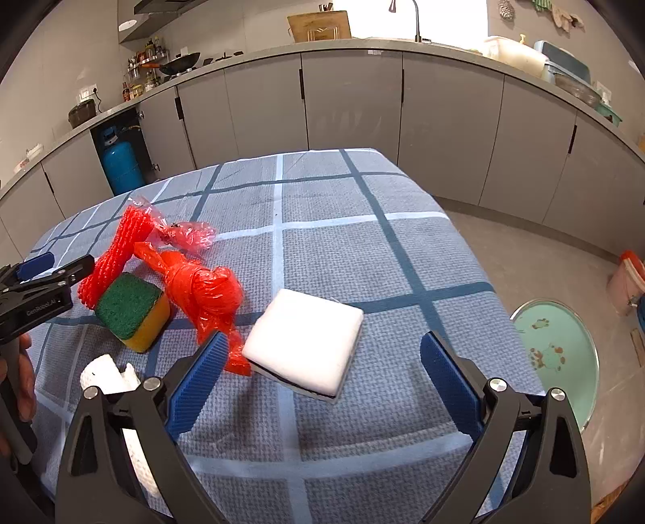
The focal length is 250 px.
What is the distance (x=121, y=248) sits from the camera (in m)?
0.17

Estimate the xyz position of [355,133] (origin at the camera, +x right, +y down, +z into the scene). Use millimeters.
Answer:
(144, -585, 987)

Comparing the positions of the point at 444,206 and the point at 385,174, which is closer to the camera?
the point at 385,174

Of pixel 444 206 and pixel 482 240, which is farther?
pixel 444 206

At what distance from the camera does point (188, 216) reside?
0.903ft

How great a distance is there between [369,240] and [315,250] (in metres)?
0.05

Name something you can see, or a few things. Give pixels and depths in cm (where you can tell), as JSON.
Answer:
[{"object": "green-and-yellow sponge", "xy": [131, 308], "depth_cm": 14.8}, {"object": "round green basin", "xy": [559, 354]}, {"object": "pink bucket", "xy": [627, 282]}]

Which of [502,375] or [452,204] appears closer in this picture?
[502,375]

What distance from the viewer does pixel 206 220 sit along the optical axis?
0.27 m

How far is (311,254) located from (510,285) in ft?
3.06

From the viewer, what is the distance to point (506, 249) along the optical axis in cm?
90.5

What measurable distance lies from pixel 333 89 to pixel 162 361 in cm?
110.2

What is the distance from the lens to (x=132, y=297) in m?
0.15

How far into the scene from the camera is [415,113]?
833mm

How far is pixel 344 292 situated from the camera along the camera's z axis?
0.18 meters

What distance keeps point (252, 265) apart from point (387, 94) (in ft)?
3.20

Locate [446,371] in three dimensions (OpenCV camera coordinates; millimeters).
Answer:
(50, 43, 85)

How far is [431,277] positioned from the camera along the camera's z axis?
0.19 m
